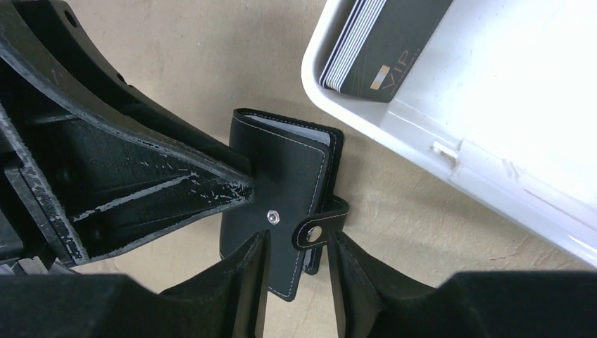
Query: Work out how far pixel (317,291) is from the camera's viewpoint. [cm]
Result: ~21.9cm
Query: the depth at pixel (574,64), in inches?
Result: ~5.0in
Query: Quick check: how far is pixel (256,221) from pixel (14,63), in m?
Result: ~0.131m
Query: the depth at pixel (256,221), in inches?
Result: ~7.5in
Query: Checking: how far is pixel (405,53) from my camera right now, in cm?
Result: ~13.8cm
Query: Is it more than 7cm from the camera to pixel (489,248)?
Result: yes
